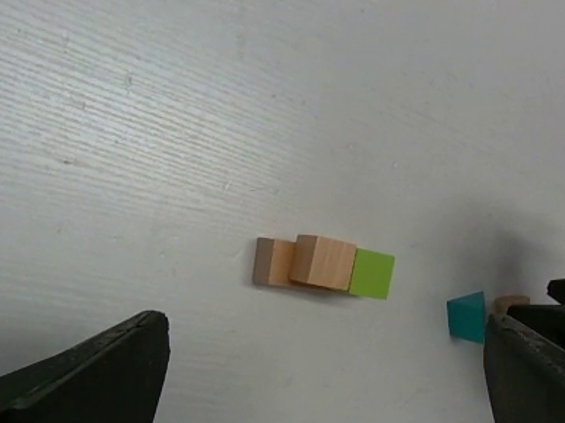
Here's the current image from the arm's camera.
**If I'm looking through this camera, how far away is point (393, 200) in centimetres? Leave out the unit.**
37.0

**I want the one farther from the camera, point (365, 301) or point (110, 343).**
point (365, 301)

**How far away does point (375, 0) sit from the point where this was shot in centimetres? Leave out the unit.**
36.4

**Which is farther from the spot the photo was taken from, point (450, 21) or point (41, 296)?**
point (450, 21)

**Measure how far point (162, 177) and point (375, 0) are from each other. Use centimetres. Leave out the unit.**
17.4

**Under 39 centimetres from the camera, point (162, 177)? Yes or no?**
yes

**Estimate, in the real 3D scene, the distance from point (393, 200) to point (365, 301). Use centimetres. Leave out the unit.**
6.8

